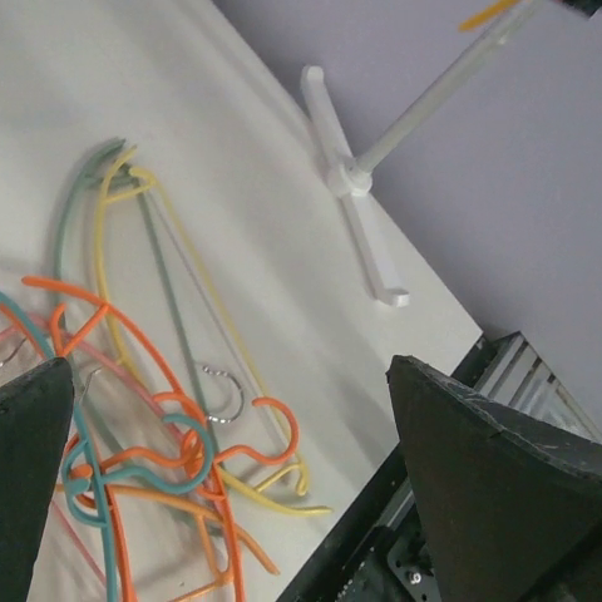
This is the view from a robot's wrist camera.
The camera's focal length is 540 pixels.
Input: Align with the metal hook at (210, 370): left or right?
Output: left
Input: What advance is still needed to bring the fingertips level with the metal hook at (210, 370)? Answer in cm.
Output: about 19.9 centimetres
